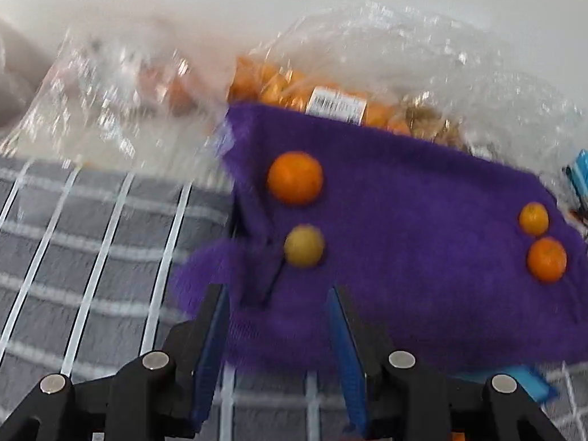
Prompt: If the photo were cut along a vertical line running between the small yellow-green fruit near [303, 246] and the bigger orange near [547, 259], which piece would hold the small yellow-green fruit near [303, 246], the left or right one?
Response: Left.

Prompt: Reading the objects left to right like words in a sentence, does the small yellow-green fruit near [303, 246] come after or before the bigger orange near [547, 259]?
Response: Before.

